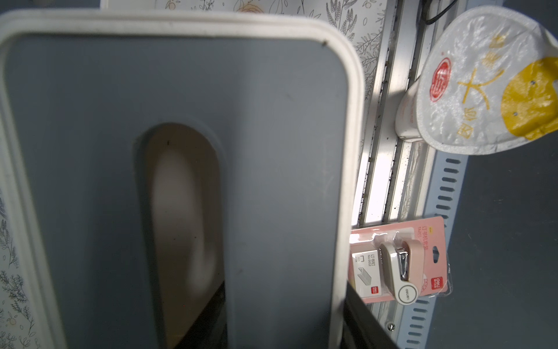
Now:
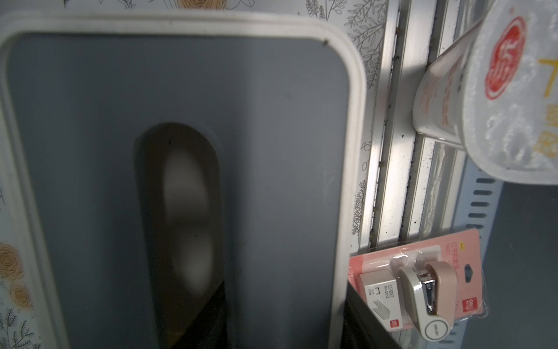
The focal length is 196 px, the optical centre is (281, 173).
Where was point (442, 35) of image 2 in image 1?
[417, 69]
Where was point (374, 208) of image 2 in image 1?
[363, 195]
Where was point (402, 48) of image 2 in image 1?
[389, 75]
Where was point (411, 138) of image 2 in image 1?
[394, 141]
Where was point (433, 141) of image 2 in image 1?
[410, 145]
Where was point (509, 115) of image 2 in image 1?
[443, 112]
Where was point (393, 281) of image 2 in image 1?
[375, 251]
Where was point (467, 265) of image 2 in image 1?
[435, 247]
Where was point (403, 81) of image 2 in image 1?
[389, 98]
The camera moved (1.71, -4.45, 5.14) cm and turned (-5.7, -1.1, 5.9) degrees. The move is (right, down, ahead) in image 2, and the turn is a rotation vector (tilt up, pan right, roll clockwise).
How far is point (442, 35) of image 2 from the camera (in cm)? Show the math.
Match in image 1: (417, 69)
Lens distortion: small, but non-square pixels can throw off triangulation
Estimated depth ≈ 16.3 cm
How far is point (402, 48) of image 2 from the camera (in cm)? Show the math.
Match in image 1: (389, 75)
Lens distortion: small, but non-square pixels can throw off triangulation
Estimated depth ≈ 16.6 cm
